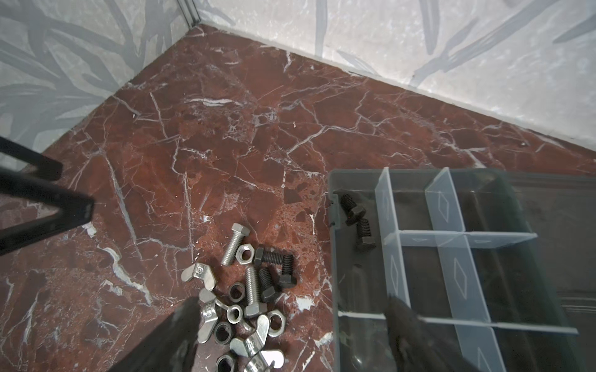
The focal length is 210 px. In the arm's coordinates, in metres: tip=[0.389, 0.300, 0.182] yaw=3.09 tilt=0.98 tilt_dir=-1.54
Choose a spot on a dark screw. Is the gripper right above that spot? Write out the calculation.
Dark screw: pixel (288, 282)
Going straight down, the gripper lands at: (305, 309)
Error right in the picture ≈ -0.016 m
Error up in the picture ≈ 0.025 m
Picture right, in the arm's axes = (cos(yaw), sin(yaw)) = (cos(3.09), sin(3.09)) = (-0.999, 0.052)
Picture up, in the arm's axes = (-sin(yaw), cos(yaw)) = (-0.052, -0.999)
Move = error right × picture right + error up × picture up = -0.016 × (-0.999, 0.052) + 0.025 × (-0.052, -0.999) = (0.015, -0.026) m
Target = tip + move = (0.389, 0.300) + (0.015, -0.026) = (0.404, 0.274) m
Length of the move = √(0.015² + (-0.026)²) = 0.030 m
Lined up (within 0.02 m)? 0.030 ≥ 0.02, so no
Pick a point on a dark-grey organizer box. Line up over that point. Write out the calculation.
Dark-grey organizer box: pixel (520, 298)
Going straight down, the gripper lands at: (305, 309)
Error right in the picture ≈ 0.222 m
Error up in the picture ≈ 0.007 m
Picture right, in the arm's axes = (cos(yaw), sin(yaw)) = (cos(3.09), sin(3.09)) = (-0.999, 0.052)
Picture up, in the arm's axes = (-sin(yaw), cos(yaw)) = (-0.052, -0.999)
Move = error right × picture right + error up × picture up = 0.222 × (-0.999, 0.052) + 0.007 × (-0.052, -0.999) = (-0.222, 0.005) m
Target = tip + move = (0.389, 0.300) + (-0.222, 0.005) = (0.167, 0.305) m
Length of the move = √((-0.222)² + 0.005²) = 0.222 m
Lined up already (within 0.02 m)? 0.222 ≥ 0.02, so no
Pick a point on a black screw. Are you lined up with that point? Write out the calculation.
Black screw: pixel (354, 211)
Going straight down, the gripper lands at: (305, 309)
Error right in the picture ≈ 0.067 m
Error up in the picture ≈ 0.100 m
Picture right, in the arm's axes = (cos(yaw), sin(yaw)) = (cos(3.09), sin(3.09)) = (-0.999, 0.052)
Picture up, in the arm's axes = (-sin(yaw), cos(yaw)) = (-0.052, -0.999)
Move = error right × picture right + error up × picture up = 0.067 × (-0.999, 0.052) + 0.100 × (-0.052, -0.999) = (-0.072, -0.096) m
Target = tip + move = (0.389, 0.300) + (-0.072, -0.096) = (0.317, 0.204) m
Length of the move = √((-0.072)² + (-0.096)²) = 0.120 m
Lined up (within 0.02 m)? 0.120 ≥ 0.02, so no
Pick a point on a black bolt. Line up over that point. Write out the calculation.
Black bolt: pixel (272, 257)
Going straight down, the gripper lands at: (305, 309)
Error right in the picture ≈ -0.038 m
Error up in the picture ≈ 0.052 m
Picture right, in the arm's axes = (cos(yaw), sin(yaw)) = (cos(3.09), sin(3.09)) = (-0.999, 0.052)
Picture up, in the arm's axes = (-sin(yaw), cos(yaw)) = (-0.052, -0.999)
Move = error right × picture right + error up × picture up = -0.038 × (-0.999, 0.052) + 0.052 × (-0.052, -0.999) = (0.035, -0.054) m
Target = tip + move = (0.389, 0.300) + (0.035, -0.054) = (0.424, 0.246) m
Length of the move = √(0.035² + (-0.054)²) = 0.064 m
Lined up already (within 0.02 m)? 0.064 ≥ 0.02, so no
